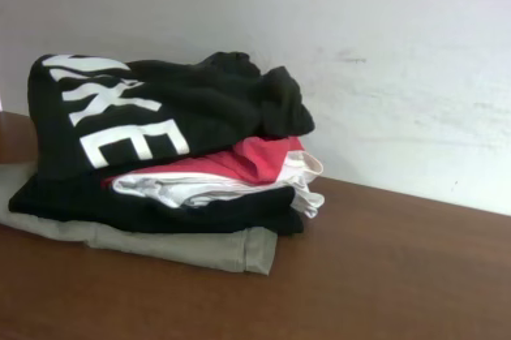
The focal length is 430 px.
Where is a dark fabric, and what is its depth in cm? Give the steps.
Position in the image: (76, 198)
Edge pixels: (14, 197), (296, 214)
Size in the image = sqrt((296 - 14)^2 + (214 - 197)^2) = 283 px
Actual size ≈ 26.5 cm
Distance from the camera = focal length * actual size / size in the image = 430 * 26.5 / 283 = 40.3 cm
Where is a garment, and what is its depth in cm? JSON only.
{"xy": [263, 164], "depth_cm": 41.3}
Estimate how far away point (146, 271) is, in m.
0.384
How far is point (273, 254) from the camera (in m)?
0.433
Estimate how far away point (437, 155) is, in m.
0.598
